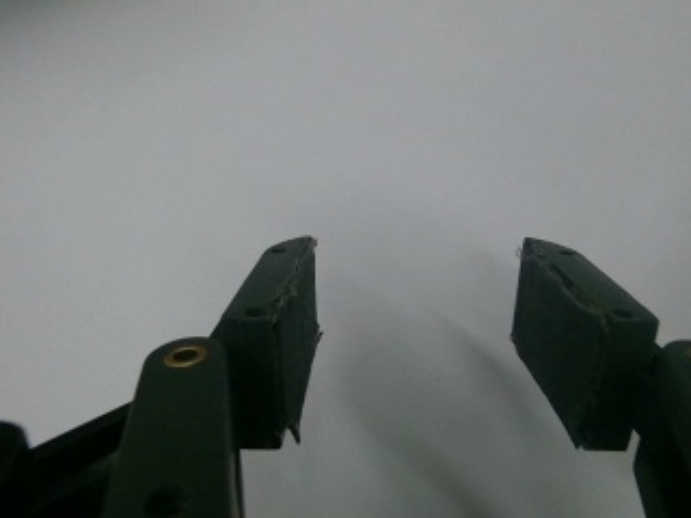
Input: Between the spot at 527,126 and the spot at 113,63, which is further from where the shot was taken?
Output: The spot at 113,63.
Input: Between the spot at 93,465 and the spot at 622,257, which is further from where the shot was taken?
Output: The spot at 622,257.
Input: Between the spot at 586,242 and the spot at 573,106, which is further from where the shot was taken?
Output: The spot at 573,106.
